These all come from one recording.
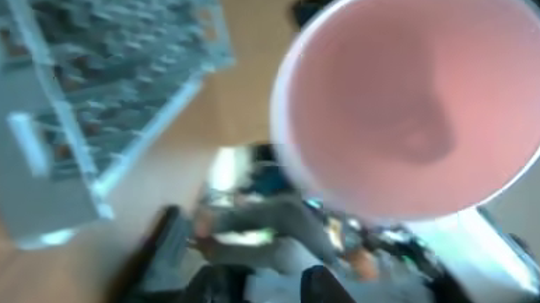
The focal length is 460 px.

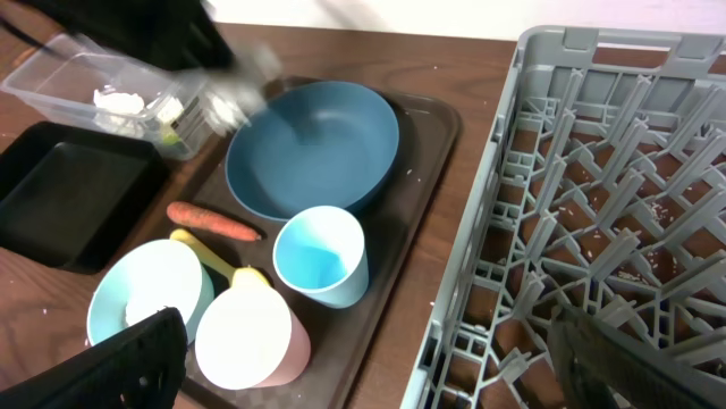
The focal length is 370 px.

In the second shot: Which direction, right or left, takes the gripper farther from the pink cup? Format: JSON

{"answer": "right"}

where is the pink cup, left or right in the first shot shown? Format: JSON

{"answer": "right"}

